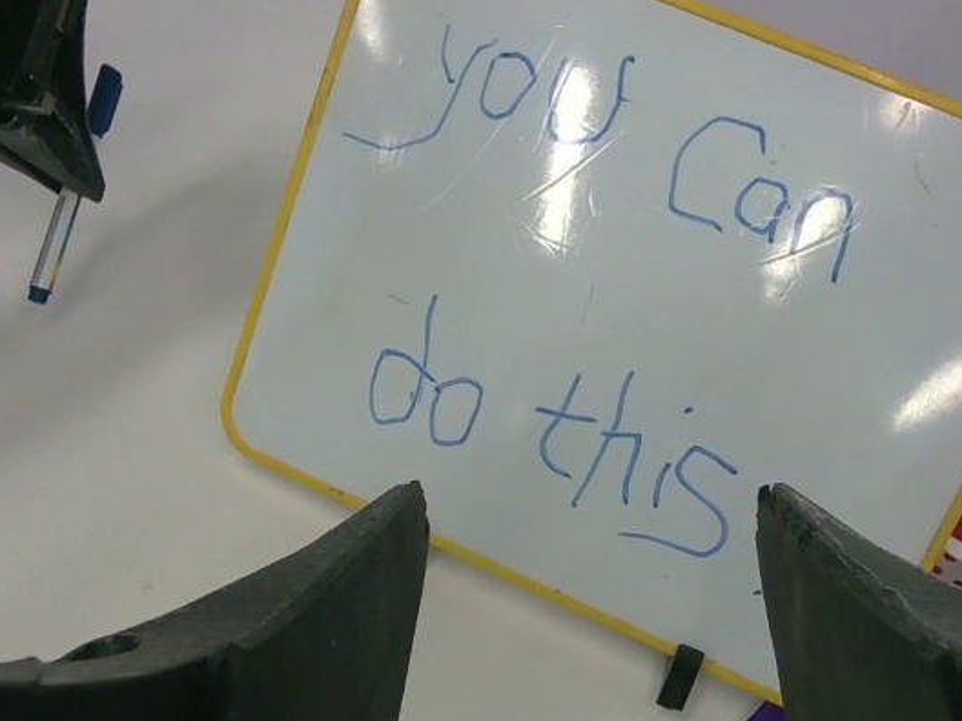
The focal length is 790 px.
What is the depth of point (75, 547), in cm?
37.1
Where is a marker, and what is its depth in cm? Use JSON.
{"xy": [106, 86], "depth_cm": 44.2}
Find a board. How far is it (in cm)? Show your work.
Pixel: (675, 268)
Opposite edges: (534, 589), (763, 30)
Apparent size = √((763 - 534)² + (589 - 30)²) = 604 px
Actual size ≈ 27.5 cm
Depth = focal length · actual size / apparent size = 790 · 27.5 / 604 = 36.0 cm
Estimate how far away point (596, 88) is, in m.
0.347
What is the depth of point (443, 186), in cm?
36.5
